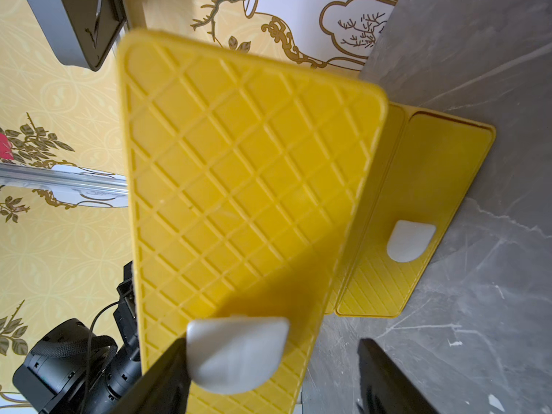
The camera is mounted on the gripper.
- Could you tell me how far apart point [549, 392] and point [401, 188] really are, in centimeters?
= 13.5
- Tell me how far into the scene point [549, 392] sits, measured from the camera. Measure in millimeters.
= 143
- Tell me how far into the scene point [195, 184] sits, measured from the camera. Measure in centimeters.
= 7.4
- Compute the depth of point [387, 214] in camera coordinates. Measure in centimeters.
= 19.8
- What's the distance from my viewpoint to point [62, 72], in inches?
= 18.4
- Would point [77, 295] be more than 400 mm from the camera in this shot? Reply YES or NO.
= YES
